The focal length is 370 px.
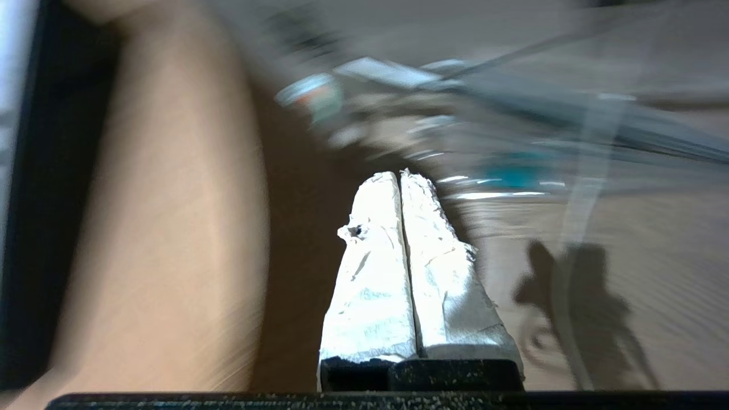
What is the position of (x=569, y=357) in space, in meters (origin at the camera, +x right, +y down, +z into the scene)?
(0.357, 0.263, 0.631)

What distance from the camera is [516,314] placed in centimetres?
67.0

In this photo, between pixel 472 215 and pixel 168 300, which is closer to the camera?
pixel 168 300

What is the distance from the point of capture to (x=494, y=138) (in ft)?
1.894

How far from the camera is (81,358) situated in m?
0.191

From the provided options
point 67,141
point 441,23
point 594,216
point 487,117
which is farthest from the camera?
point 594,216

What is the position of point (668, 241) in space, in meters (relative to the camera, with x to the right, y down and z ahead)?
(0.497, 0.056, 0.589)

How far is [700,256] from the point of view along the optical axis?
0.574 meters

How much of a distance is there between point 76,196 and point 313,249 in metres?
0.125

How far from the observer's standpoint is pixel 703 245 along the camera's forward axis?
1.883 feet

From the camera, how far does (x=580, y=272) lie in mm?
630

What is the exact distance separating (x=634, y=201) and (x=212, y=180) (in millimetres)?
681

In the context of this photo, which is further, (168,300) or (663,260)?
(663,260)

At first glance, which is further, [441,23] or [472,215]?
[472,215]

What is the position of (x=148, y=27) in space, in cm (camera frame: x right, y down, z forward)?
(-11.5, -9.5, 19.0)

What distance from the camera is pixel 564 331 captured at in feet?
2.082

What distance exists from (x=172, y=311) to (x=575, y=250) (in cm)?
65.3

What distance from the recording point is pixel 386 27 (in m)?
0.456

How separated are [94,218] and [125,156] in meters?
0.037

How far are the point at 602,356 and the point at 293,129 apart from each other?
0.665 m

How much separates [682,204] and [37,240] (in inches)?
31.12

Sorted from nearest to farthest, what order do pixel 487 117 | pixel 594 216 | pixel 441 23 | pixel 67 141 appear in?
pixel 67 141 → pixel 441 23 → pixel 487 117 → pixel 594 216

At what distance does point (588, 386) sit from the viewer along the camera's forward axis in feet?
2.026
